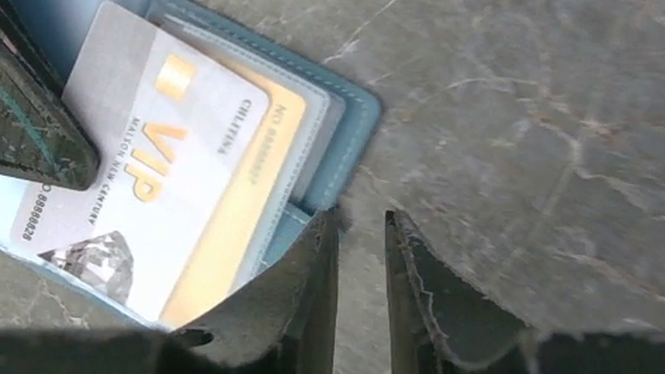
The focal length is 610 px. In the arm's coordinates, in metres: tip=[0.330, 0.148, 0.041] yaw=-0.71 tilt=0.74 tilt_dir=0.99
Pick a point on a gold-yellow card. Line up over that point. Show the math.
Gold-yellow card: pixel (259, 187)
Spot straight below the gripper: (374, 191)
Offset right in the picture ~ -0.032 m
Offset up in the picture ~ 0.003 m
Picture right, in the arm's axes = (cos(yaw), sin(yaw)) = (cos(-0.71), sin(-0.71)) = (0.758, -0.652)
Picture up, in the arm's axes = (-sin(yaw), cos(yaw)) = (0.652, 0.758)
Move = offset right * picture right + offset up * picture up = -0.032 * (0.758, -0.652) + 0.003 * (0.652, 0.758) = (-0.022, 0.023) m
Target = tip + move = (0.330, 0.148) + (-0.022, 0.023) = (0.308, 0.171) m
Distance to move = sqrt((-0.022)**2 + 0.023**2) = 0.032 m
Lined up before the move (within 0.02 m)? 0.032 >= 0.02, so no
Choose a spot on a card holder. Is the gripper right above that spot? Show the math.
Card holder: pixel (353, 113)
Spot straight below the gripper: (374, 191)
Offset right in the picture ~ -0.006 m
Offset up in the picture ~ 0.024 m
Picture right, in the arm's axes = (cos(yaw), sin(yaw)) = (cos(-0.71), sin(-0.71)) = (0.758, -0.652)
Picture up, in the arm's axes = (-sin(yaw), cos(yaw)) = (0.652, 0.758)
Move = offset right * picture right + offset up * picture up = -0.006 * (0.758, -0.652) + 0.024 * (0.652, 0.758) = (0.011, 0.022) m
Target = tip + move = (0.330, 0.148) + (0.011, 0.022) = (0.341, 0.170) m
Distance to move = sqrt(0.011**2 + 0.022**2) = 0.025 m
Lined up (within 0.02 m)? 0.025 >= 0.02, so no
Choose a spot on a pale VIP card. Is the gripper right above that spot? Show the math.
Pale VIP card: pixel (146, 173)
Spot straight below the gripper: (374, 191)
Offset right in the picture ~ -0.066 m
Offset up in the picture ~ 0.006 m
Picture right, in the arm's axes = (cos(yaw), sin(yaw)) = (cos(-0.71), sin(-0.71)) = (0.758, -0.652)
Picture up, in the arm's axes = (-sin(yaw), cos(yaw)) = (0.652, 0.758)
Move = offset right * picture right + offset up * picture up = -0.066 * (0.758, -0.652) + 0.006 * (0.652, 0.758) = (-0.046, 0.048) m
Target = tip + move = (0.330, 0.148) + (-0.046, 0.048) = (0.284, 0.196) m
Distance to move = sqrt((-0.046)**2 + 0.048**2) = 0.066 m
Lined up (within 0.02 m)? 0.066 >= 0.02, so no
